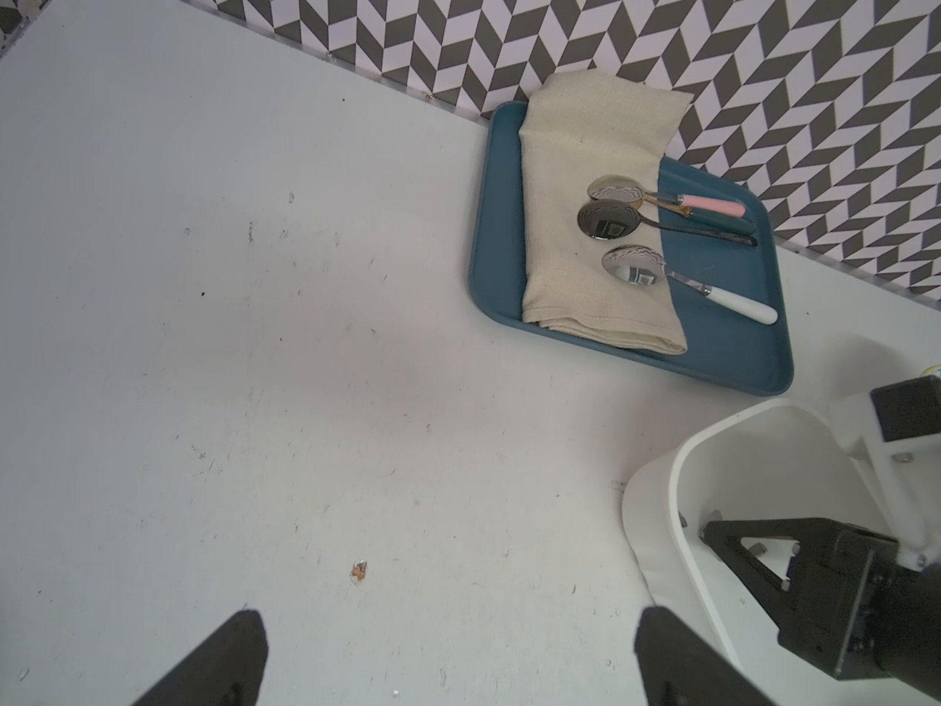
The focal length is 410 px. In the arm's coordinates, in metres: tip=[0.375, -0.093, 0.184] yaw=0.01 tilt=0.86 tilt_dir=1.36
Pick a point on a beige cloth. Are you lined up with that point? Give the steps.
Beige cloth: pixel (600, 124)
Going straight down, the gripper lands at: (347, 566)
Offset right in the image ≈ 0.207 m
Offset up in the image ≈ 0.353 m
Image right, in the arm's axes = (cos(yaw), sin(yaw)) = (cos(0.01), sin(0.01)) = (1.000, 0.010)
Image up, in the arm's axes = (-sin(yaw), cos(yaw)) = (-0.010, 1.000)
Move = offset right * image right + offset up * image up = 0.207 * (1.000, 0.010) + 0.353 * (-0.010, 1.000) = (0.203, 0.355) m
Goal = tip + move = (0.375, -0.093) + (0.203, 0.355) = (0.578, 0.262) m
Length of the move = sqrt(0.203^2 + 0.355^2) = 0.409 m
Lined up (within 0.02 m)? 0.409 >= 0.02, so no
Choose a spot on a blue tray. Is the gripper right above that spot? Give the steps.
Blue tray: pixel (737, 353)
Going straight down, the gripper lands at: (347, 566)
Offset right in the image ≈ 0.346 m
Offset up in the image ≈ 0.167 m
Image right, in the arm's axes = (cos(yaw), sin(yaw)) = (cos(0.01), sin(0.01)) = (1.000, 0.010)
Image up, in the arm's axes = (-sin(yaw), cos(yaw)) = (-0.010, 1.000)
Move = offset right * image right + offset up * image up = 0.346 * (1.000, 0.010) + 0.167 * (-0.010, 1.000) = (0.344, 0.170) m
Goal = tip + move = (0.375, -0.093) + (0.344, 0.170) = (0.719, 0.077) m
Length of the move = sqrt(0.344^2 + 0.170^2) = 0.384 m
Lined up (within 0.02 m)? 0.384 >= 0.02, so no
